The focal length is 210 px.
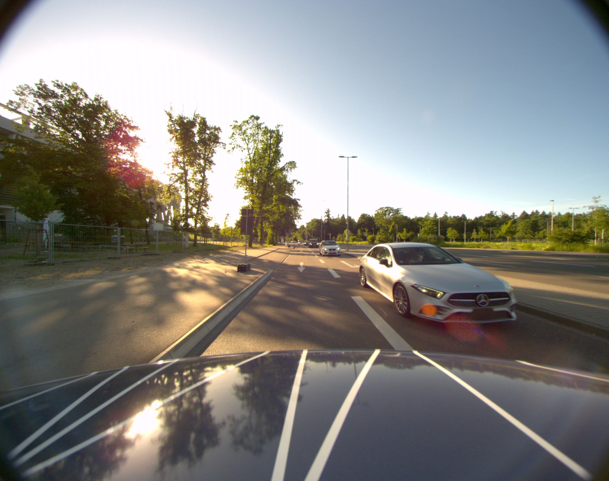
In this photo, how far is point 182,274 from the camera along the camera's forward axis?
9519mm

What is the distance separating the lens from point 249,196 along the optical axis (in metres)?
33.4

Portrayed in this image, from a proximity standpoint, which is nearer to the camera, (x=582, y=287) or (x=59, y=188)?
(x=582, y=287)

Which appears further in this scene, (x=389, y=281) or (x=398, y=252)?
(x=398, y=252)

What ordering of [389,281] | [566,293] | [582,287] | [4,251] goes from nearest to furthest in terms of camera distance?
[389,281]
[566,293]
[582,287]
[4,251]

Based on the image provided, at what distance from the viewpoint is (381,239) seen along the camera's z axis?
208 ft

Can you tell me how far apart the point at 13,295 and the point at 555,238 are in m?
37.0

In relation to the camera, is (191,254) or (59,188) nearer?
(191,254)

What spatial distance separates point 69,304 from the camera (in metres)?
5.06

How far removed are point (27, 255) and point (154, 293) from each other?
17894 millimetres

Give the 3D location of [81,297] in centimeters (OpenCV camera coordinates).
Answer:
(-590, 144, 564)

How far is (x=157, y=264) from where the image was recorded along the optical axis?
12429 millimetres

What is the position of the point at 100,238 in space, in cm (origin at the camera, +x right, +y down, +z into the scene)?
(-2316, -50, 2413)

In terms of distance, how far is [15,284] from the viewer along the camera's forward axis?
6.78 m

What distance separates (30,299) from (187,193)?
81.1ft

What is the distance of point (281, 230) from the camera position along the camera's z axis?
74.6m

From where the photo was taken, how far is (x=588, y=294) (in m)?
5.80

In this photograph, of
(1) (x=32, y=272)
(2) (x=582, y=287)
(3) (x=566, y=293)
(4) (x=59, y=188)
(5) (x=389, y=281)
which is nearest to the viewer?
(5) (x=389, y=281)

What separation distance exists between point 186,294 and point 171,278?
3292 millimetres

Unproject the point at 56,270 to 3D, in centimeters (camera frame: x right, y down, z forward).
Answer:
(-1093, 120, 936)

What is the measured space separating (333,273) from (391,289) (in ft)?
20.0

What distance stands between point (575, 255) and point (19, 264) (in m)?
36.0

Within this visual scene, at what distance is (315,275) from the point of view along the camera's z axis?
1017 cm
